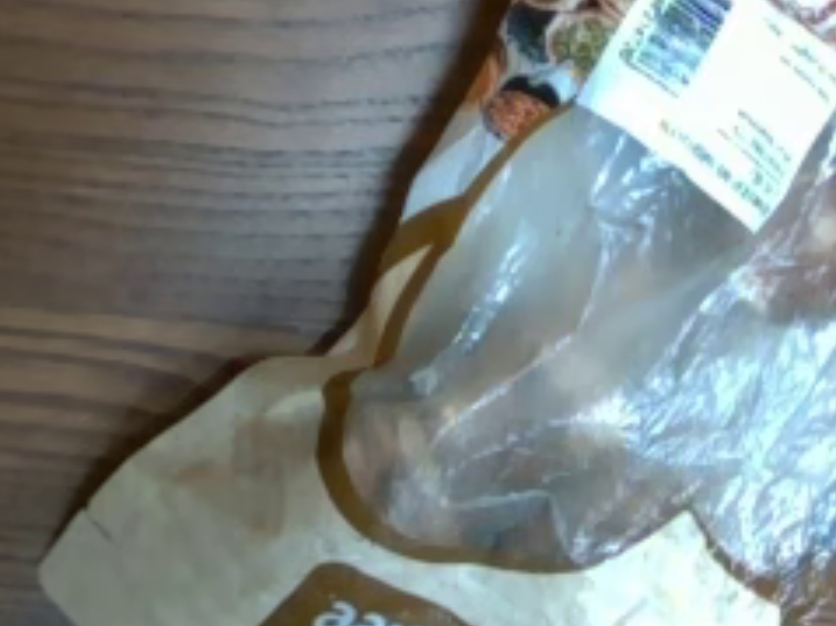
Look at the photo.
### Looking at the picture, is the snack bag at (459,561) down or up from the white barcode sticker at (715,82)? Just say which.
down

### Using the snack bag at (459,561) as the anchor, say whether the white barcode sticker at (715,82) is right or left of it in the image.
right

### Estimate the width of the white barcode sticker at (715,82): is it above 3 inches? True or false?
False.

